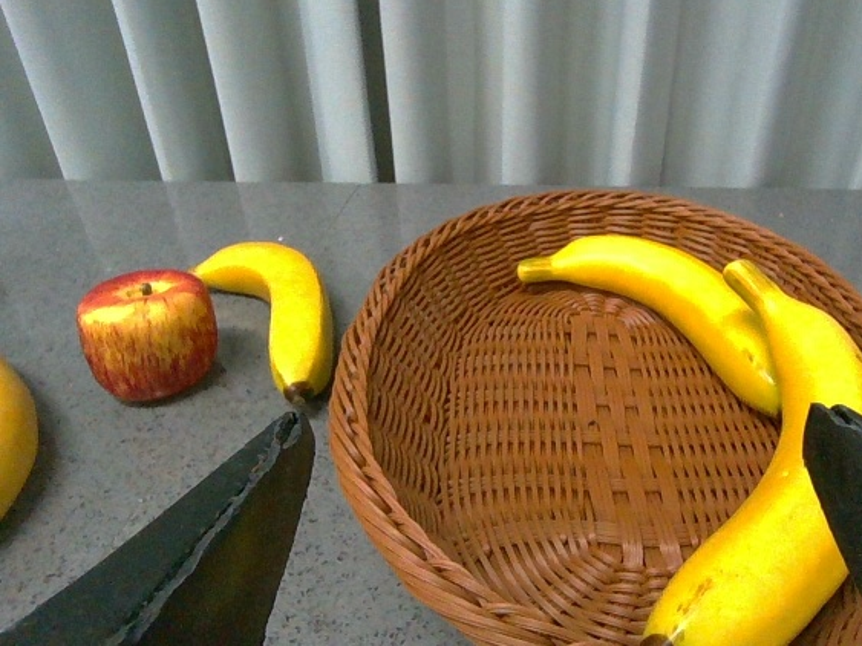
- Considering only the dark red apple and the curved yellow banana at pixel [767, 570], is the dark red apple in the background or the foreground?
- the background
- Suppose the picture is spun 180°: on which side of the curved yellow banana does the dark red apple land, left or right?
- right
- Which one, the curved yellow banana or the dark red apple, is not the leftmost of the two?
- the curved yellow banana
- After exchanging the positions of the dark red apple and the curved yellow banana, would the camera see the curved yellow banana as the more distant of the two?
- yes
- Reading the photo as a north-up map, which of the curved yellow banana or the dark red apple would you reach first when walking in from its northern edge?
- the dark red apple
